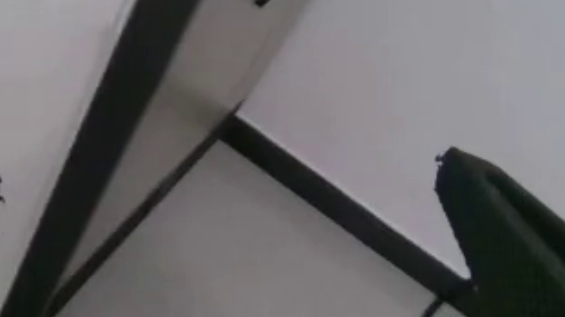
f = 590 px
How far back from the lens is the point at <341, 20>?
(1) 0.35 m
(2) 1.16 m
(3) 2.11 m
(4) 0.63 m
2

How far does the point at <392, 140> lie from the point of view of this shot?
(1) 1.26 m
(2) 0.62 m
1

Is the separation between the point at <339, 145> and the camera under 1.6 m?
(1) No
(2) Yes
2

If I'm looking through this camera, how far away is the point at <296, 261>?
(1) 0.69 m
(2) 1.21 m
2

What is the distance between the camera and the point at <433, 238>?
(1) 1.27 m
(2) 0.23 m
(3) 0.41 m
(4) 0.72 m
1

how about the point at <339, 111>, is it farther than 1.6 m from the camera
(1) Yes
(2) No
2

